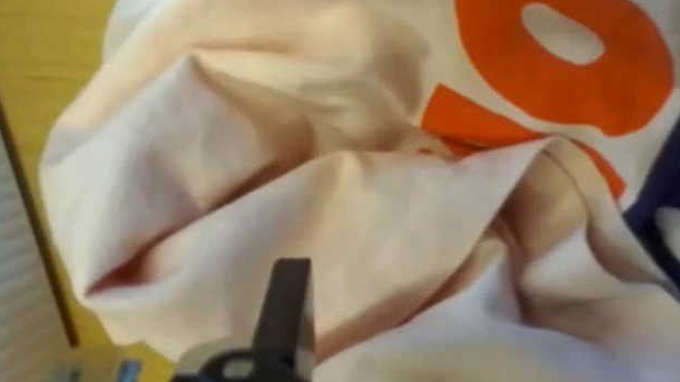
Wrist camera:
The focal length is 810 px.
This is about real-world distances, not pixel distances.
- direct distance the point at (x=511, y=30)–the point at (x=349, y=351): 8.6 cm
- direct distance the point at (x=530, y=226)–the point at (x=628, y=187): 2.6 cm
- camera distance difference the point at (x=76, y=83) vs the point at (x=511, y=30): 9.0 cm
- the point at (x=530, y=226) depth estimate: 19.5 cm
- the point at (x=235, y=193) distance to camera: 21.2 cm
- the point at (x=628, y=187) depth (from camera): 17.9 cm
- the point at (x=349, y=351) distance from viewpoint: 19.7 cm
